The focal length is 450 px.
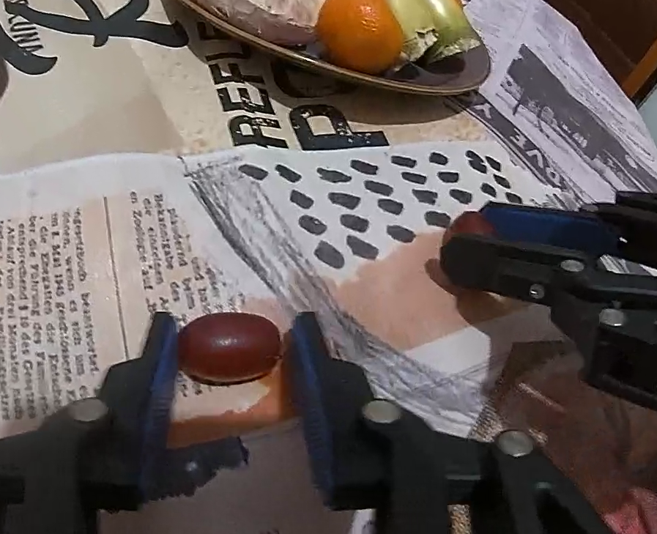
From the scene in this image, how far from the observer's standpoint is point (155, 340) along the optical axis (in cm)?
10.2

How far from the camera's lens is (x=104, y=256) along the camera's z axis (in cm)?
12.5

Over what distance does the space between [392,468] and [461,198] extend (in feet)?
0.454

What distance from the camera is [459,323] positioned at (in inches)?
6.04

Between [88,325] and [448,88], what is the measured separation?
6.80 inches

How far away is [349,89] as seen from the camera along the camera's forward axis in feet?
0.653

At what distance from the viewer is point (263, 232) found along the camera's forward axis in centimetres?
14.6

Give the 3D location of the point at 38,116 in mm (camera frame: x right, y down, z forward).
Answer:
(-108, -56, 137)

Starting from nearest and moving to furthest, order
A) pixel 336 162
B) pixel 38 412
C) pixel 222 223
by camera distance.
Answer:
pixel 38 412 < pixel 222 223 < pixel 336 162

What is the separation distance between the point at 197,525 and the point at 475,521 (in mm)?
65

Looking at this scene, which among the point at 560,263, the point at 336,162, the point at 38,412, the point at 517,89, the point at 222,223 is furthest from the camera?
the point at 517,89

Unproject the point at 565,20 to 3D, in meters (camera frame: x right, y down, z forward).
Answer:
(0.271, -0.245, 0.383)

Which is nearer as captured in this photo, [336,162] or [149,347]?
[149,347]

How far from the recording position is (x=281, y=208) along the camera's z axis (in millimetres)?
153

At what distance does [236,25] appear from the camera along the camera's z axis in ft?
0.534

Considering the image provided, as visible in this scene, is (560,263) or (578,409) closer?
(560,263)

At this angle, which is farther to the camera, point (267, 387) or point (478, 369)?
point (478, 369)

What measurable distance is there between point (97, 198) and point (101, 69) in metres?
0.065

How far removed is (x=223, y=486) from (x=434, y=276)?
0.329 feet

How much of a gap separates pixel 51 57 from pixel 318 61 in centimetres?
11.5

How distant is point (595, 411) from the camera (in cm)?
15.2

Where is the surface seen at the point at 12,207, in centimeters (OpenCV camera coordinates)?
(-10.3, -1.7, 12.0)

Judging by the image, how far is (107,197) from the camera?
132 mm
